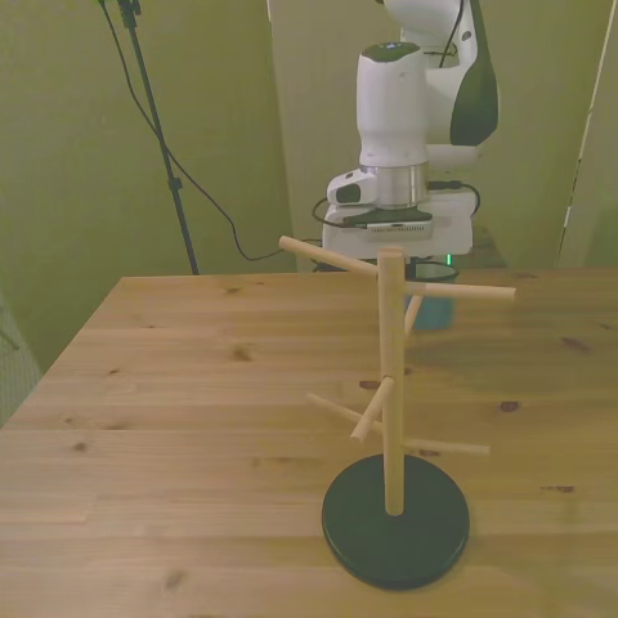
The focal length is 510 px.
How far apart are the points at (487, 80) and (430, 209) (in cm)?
16.9
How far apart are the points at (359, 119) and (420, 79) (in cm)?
8.1
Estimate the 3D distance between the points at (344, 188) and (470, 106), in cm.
18.5
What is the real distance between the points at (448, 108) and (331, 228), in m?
0.209
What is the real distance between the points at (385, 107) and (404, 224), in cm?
15.1
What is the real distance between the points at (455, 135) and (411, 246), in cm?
15.2
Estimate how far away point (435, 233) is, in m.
0.660
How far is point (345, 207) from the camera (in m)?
0.641
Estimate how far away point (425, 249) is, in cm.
67.0
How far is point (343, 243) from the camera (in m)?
0.673
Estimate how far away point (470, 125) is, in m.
0.635
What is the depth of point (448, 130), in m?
0.650
